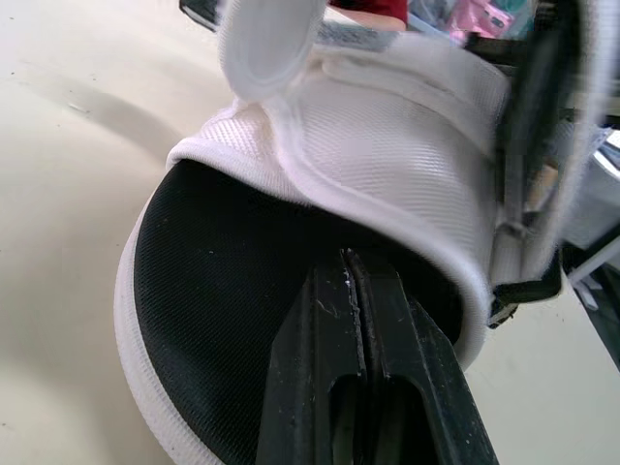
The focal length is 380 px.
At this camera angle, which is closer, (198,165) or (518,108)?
(518,108)

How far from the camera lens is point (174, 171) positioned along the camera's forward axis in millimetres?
127

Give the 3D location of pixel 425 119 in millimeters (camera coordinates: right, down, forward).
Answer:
(29, -28, 97)

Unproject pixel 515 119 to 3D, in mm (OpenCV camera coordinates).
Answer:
(46, -25, 85)

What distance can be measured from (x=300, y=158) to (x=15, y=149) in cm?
8.9

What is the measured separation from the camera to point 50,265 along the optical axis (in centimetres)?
9.2

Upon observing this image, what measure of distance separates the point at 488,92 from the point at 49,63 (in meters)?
0.164

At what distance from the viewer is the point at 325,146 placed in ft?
0.335

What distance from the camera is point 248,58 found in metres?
0.090

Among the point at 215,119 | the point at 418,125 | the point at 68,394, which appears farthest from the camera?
the point at 215,119

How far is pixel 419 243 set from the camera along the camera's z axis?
0.280ft

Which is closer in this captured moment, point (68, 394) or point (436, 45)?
point (68, 394)

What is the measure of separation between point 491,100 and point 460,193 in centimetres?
2.5

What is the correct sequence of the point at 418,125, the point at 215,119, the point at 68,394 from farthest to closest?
the point at 215,119 > the point at 418,125 > the point at 68,394

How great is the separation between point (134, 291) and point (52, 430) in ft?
0.103

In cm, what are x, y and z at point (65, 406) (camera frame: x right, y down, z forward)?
(-4.9, 3.5, 7.5)

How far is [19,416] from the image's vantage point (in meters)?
0.072

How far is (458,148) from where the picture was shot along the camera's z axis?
0.098 meters

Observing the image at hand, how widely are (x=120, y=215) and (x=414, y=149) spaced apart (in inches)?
3.23

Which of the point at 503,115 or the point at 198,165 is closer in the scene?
the point at 503,115

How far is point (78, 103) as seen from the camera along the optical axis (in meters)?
0.142

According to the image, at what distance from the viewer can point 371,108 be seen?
0.332 feet

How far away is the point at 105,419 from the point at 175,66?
0.169m
